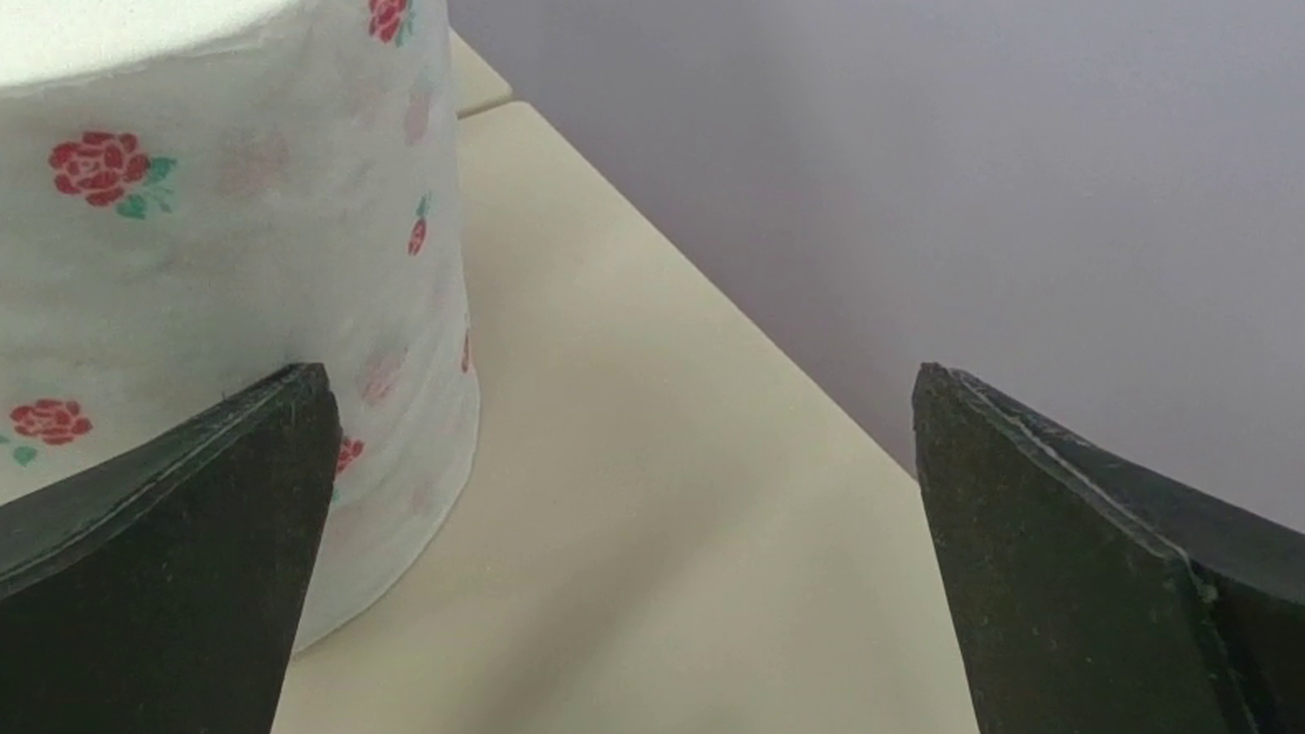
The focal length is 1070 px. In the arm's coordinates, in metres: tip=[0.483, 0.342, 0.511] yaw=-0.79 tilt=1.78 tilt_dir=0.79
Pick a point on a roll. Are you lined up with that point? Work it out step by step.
Roll: at (20, 128)
Spot straight below the gripper: (605, 617)
Gap right in the image ≈ -0.059 m
Gap up in the image ≈ -0.021 m (measured parallel to the ground, though from here the point appears above the landing spot)
Image right, in the arm's axes = (cos(yaw), sin(yaw)) = (cos(-0.79), sin(-0.79)) = (0.704, -0.710)
Image up, in the arm's axes = (-sin(yaw), cos(yaw)) = (0.710, 0.704)
Move = gap right * image right + gap up * image up = -0.059 * (0.704, -0.710) + (-0.021) * (0.710, 0.704) = (-0.056, 0.027) m
Goal = tip + move = (0.483, 0.342) + (-0.056, 0.027) = (0.427, 0.369) m
Distance to move = sqrt((-0.056)^2 + 0.027^2) = 0.062 m
Lined up (within 0.02 m)? 0.062 >= 0.02, so no
